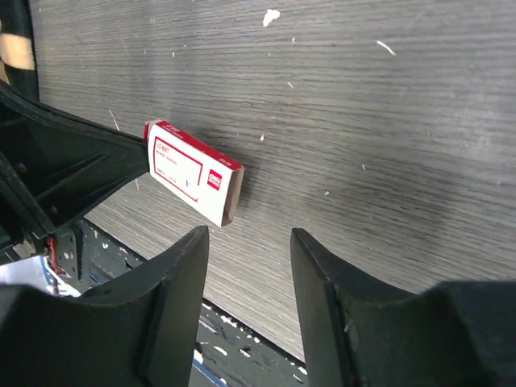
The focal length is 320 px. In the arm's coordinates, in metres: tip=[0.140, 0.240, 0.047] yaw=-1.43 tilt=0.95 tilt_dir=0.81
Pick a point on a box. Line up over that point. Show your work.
Box: at (201, 175)
Where the gripper would land: (294, 219)
Error right in the picture ≈ -0.046 m
Error up in the picture ≈ 0.024 m
Picture right, in the arm's axes = (cos(yaw), sin(yaw)) = (cos(-1.43), sin(-1.43)) = (0.140, -0.990)
Picture up, in the arm's axes = (-sin(yaw), cos(yaw)) = (0.990, 0.140)
Move = error right × picture right + error up × picture up = -0.046 × (0.140, -0.990) + 0.024 × (0.990, 0.140) = (0.017, 0.049) m
New position = tip + move = (0.140, 0.240) + (0.017, 0.049) = (0.157, 0.289) m
Distance to move = √(0.017² + 0.049²) = 0.052 m
Lined up already (within 0.02 m)? 0.052 ≥ 0.02, so no
